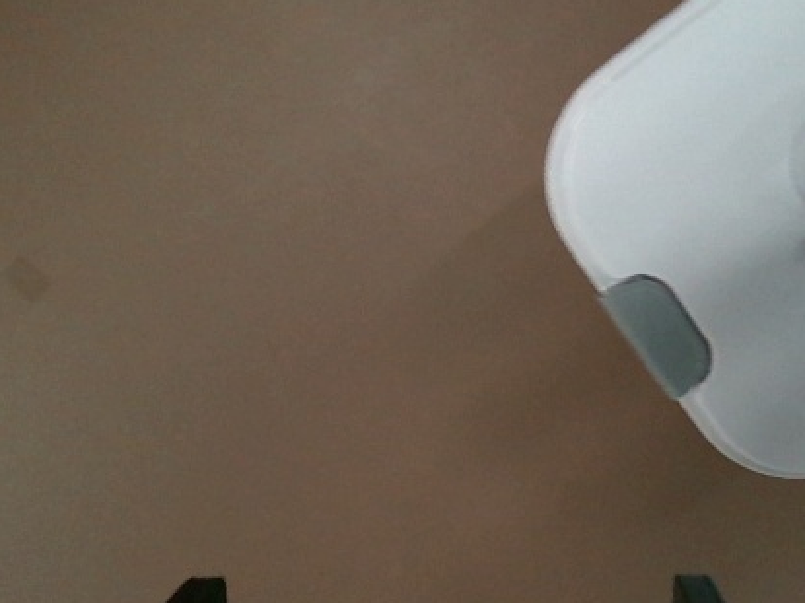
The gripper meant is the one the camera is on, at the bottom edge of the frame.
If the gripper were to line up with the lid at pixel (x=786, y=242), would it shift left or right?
Confirmed: right.
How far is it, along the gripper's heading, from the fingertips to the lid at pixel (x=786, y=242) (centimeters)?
Close to 20.1 centimeters.
